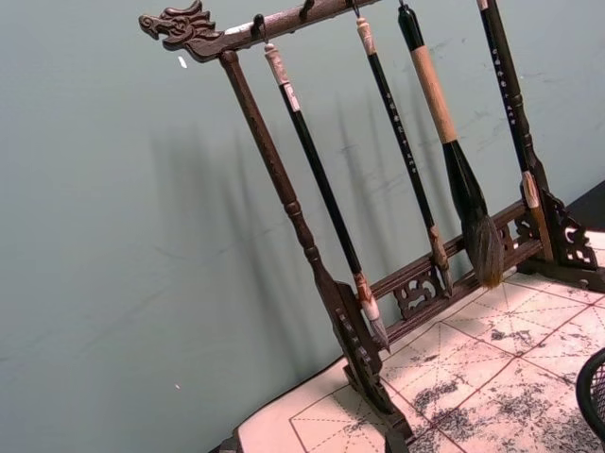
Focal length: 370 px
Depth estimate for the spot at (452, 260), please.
about 58.0 centimetres

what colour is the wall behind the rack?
the wall is a pale grayish blue-green.

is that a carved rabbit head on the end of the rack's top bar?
no, the carving on the end of the bar looks like a dragon head.

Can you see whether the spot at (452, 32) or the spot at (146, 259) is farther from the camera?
the spot at (452, 32)

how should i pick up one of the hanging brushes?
hold it by the handle and gently lift its loop off the peg, keeping clear of the bristles.

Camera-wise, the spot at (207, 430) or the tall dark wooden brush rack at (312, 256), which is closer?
the tall dark wooden brush rack at (312, 256)

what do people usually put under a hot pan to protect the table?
a trivet

